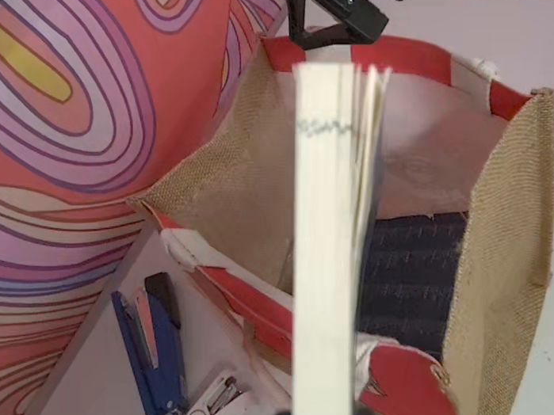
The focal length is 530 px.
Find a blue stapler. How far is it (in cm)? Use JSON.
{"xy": [149, 316], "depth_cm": 57.6}
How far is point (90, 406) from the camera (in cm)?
55.7
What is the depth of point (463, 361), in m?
0.30
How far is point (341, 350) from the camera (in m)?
0.07
